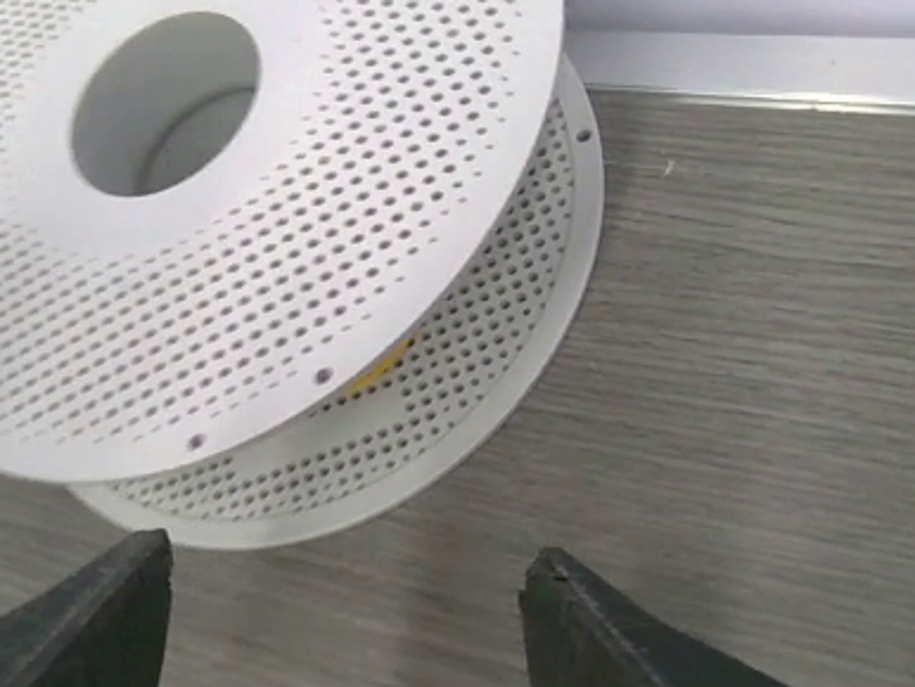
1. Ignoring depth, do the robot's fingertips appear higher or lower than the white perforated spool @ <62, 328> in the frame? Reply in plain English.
In the frame, the robot's fingertips appear lower than the white perforated spool @ <62, 328>.
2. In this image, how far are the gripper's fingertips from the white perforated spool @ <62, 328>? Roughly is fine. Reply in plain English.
I estimate 10 centimetres.
